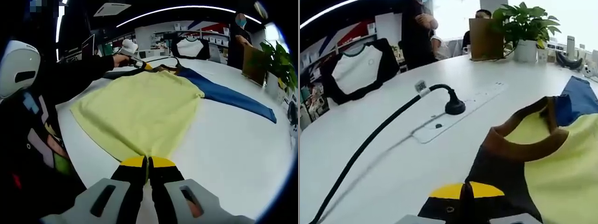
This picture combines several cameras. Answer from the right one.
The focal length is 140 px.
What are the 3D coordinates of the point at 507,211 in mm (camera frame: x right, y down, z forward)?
(30, 54, 54)

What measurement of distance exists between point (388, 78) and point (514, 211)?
75.7cm

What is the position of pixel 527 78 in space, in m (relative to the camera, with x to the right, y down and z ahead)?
(0.250, -0.115, 0.377)

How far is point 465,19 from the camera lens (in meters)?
2.638

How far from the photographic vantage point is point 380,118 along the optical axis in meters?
0.277

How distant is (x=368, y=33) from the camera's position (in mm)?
3281

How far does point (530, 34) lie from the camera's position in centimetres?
53.7

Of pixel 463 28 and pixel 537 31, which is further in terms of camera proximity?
pixel 463 28

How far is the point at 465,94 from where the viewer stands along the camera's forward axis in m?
0.311

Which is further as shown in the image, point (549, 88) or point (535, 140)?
point (549, 88)

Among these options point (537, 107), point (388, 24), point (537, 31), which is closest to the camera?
point (537, 107)

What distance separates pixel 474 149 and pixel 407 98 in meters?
0.249

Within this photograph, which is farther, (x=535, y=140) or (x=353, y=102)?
(x=353, y=102)

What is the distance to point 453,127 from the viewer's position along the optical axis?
0.676 ft

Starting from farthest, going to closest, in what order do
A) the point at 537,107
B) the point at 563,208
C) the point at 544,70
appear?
the point at 544,70 > the point at 537,107 > the point at 563,208

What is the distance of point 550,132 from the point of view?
14.7cm

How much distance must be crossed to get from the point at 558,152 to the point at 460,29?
3475mm

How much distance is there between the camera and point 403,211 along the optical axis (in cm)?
10.1

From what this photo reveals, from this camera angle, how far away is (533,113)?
18.2 centimetres

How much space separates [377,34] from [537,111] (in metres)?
4.943

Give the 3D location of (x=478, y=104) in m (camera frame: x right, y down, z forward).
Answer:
(0.056, -0.015, 0.260)

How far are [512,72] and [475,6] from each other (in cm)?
284.8

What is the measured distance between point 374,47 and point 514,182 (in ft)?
2.882
